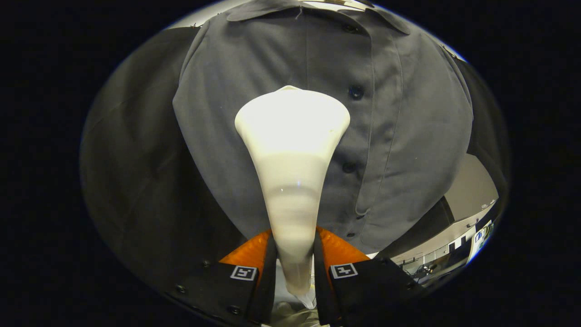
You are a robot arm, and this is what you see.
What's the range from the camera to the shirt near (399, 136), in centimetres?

It's 15.6 cm away.

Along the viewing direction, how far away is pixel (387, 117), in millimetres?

142 mm or so.

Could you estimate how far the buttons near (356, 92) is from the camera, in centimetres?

About 13.0 cm from the camera.

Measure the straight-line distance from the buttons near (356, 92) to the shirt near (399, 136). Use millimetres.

89 mm

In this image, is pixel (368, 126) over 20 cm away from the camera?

no

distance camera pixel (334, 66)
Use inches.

Its depth is about 4.5 in.

